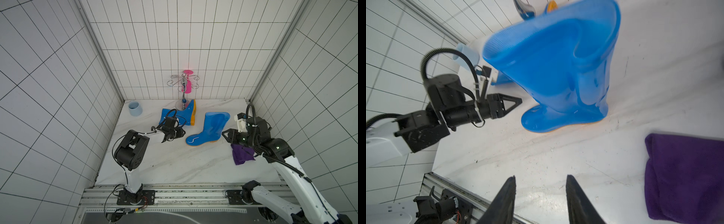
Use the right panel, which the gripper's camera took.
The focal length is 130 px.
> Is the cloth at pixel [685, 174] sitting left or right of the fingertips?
right
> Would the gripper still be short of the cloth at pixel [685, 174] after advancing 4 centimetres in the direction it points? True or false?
true
